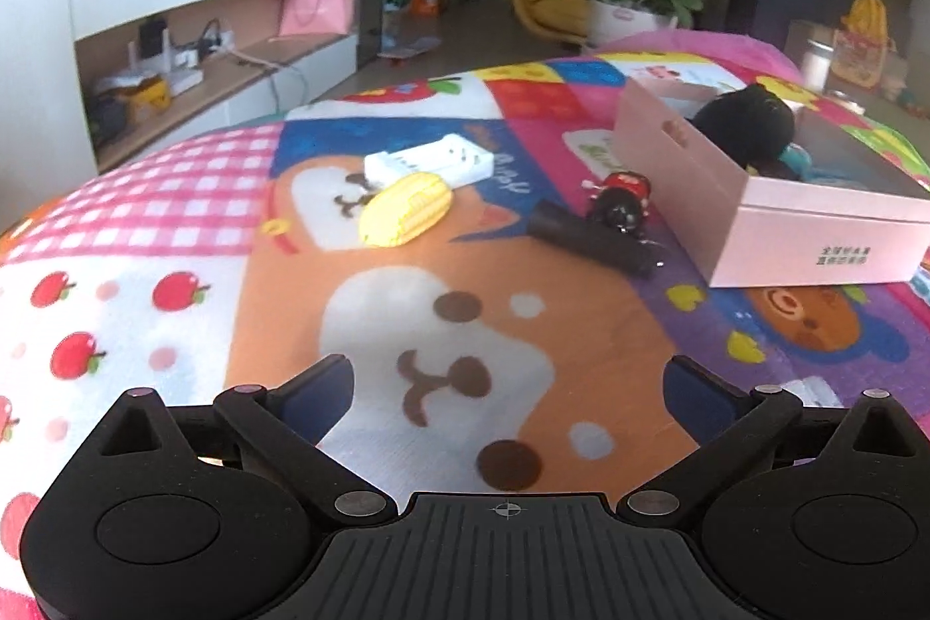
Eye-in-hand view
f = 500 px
Question: To be placed on the black plush toy at x=749, y=123, does the pink box at x=749, y=230 have to go down or up in the frame?
Answer: up

Question: Based on the image, is the yellow corn toy at x=417, y=200 less than 2 inches across? Reply YES or NO.
Answer: YES

Question: In the wrist camera image, does the pink box at x=749, y=230 need to be moved right or left to be at the yellow corn toy at x=417, y=200?
Answer: left

Question: Imagine someone sliding the yellow corn toy at x=417, y=200 over to the black plush toy at x=749, y=123. Right or left, in the image?
Answer: right

